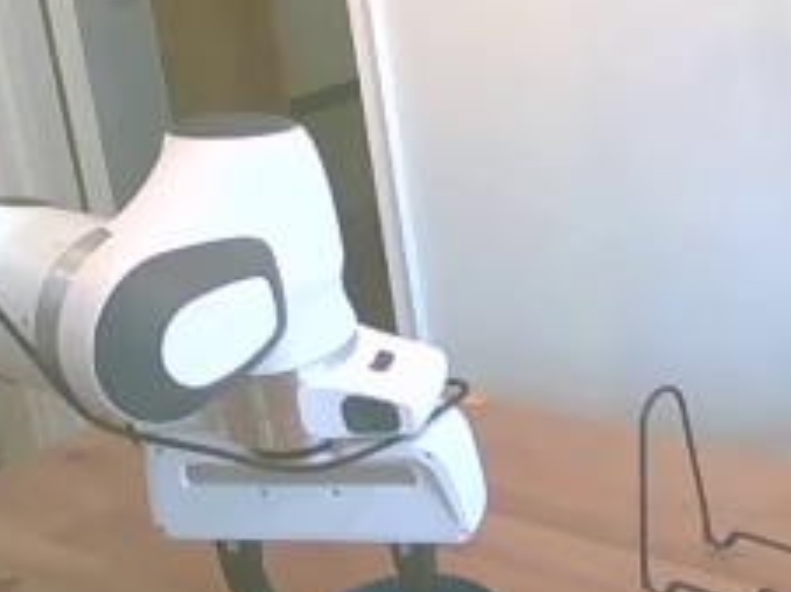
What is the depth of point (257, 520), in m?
0.796
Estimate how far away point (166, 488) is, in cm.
80.3
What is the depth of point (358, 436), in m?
0.740
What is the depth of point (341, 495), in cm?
77.6
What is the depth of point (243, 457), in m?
0.785
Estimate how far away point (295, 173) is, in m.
0.706
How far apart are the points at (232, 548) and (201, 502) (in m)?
0.038
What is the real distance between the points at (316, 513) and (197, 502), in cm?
7.4
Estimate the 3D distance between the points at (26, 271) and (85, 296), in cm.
5.3
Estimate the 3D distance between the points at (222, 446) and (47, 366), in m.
0.148
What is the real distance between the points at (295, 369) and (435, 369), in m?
0.081
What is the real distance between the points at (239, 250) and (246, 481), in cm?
18.0
